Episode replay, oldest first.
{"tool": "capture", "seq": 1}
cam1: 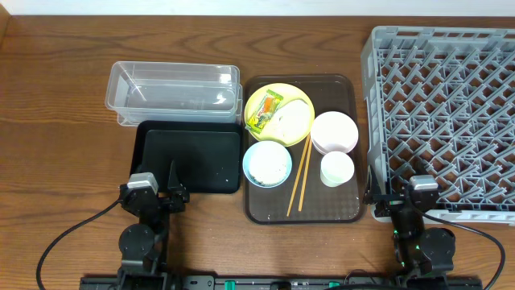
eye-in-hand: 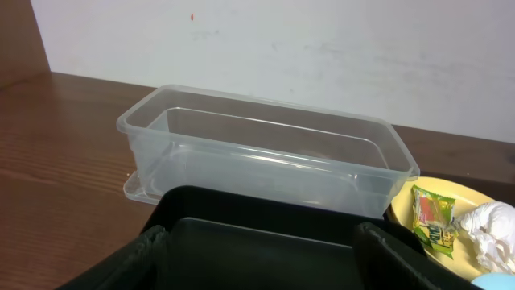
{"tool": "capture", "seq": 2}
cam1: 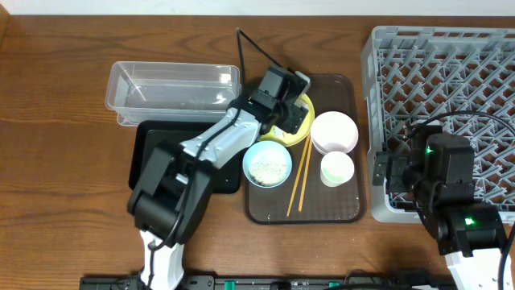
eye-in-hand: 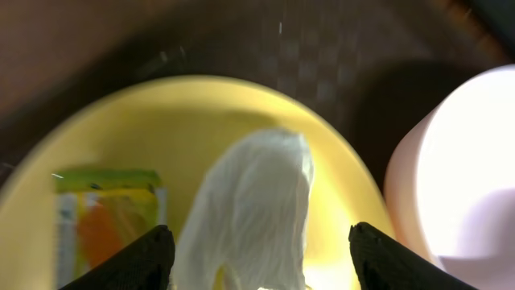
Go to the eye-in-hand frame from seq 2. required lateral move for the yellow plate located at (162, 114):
Left
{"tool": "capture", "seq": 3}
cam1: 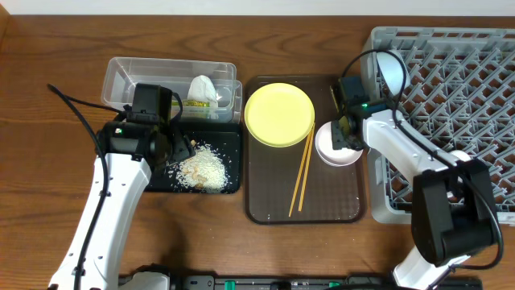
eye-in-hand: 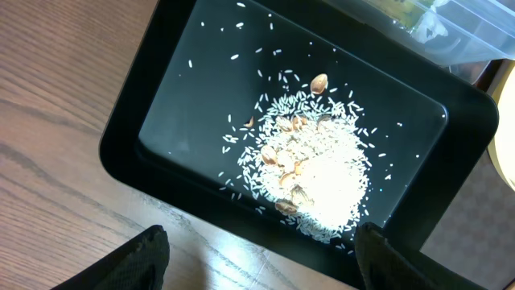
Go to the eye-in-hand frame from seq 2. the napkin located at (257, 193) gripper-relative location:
0.0 centimetres right, 0.3 centimetres up, 2.3 centimetres forward
